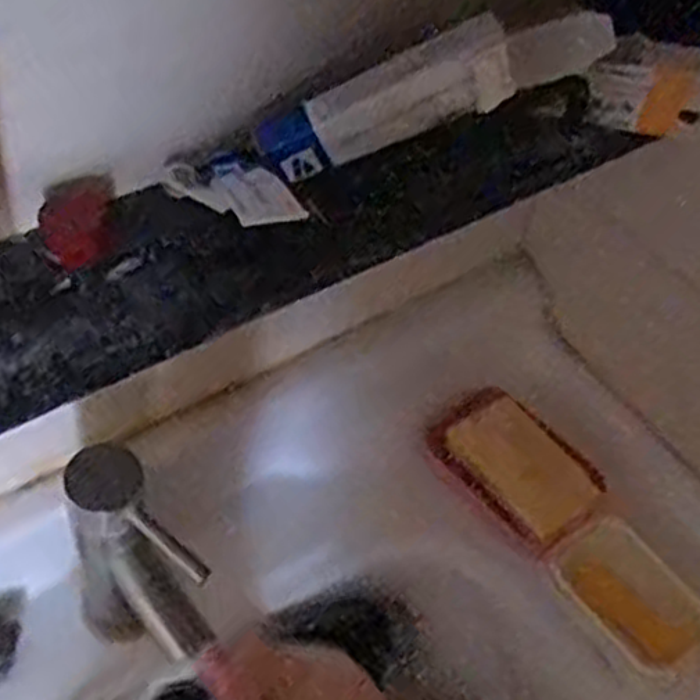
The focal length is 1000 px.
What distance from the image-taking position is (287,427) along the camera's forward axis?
0.74m

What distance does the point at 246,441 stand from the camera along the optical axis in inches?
28.86

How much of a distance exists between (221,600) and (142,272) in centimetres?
30.6

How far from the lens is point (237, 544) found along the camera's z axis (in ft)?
2.34

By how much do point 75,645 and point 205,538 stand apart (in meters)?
0.11

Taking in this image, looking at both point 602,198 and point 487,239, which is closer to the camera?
point 602,198

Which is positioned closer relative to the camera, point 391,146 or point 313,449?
point 391,146

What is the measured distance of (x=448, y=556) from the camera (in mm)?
744

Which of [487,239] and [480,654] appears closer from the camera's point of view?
[480,654]

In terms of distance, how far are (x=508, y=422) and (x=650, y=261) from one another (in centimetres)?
16.2

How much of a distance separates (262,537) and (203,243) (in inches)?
11.72

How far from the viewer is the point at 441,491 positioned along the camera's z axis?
29.75 inches

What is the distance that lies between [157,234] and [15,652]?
0.34 m

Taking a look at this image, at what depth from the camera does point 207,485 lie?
0.72 metres

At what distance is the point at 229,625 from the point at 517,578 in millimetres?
213

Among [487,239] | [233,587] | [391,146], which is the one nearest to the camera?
[391,146]

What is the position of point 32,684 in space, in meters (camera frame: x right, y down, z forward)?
(-0.210, 0.221, 0.660)

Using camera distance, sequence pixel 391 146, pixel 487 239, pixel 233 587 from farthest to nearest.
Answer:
pixel 487 239
pixel 233 587
pixel 391 146

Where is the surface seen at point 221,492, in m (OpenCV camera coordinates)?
(-0.093, 0.103, 0.719)

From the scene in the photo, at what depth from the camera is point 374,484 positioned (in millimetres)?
753

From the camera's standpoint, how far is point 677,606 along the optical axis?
72.2cm

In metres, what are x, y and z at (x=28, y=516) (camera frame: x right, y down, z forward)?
(-0.216, 0.112, 0.669)

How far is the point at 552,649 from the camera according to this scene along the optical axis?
2.370 feet
